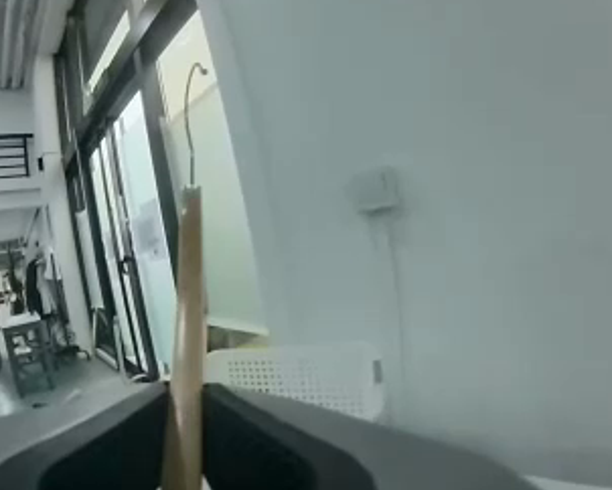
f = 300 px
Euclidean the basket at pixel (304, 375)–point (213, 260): 111 cm.
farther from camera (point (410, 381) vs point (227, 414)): Point (410, 381).
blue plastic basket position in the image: Blue plastic basket not visible.
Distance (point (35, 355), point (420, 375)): 356 cm.
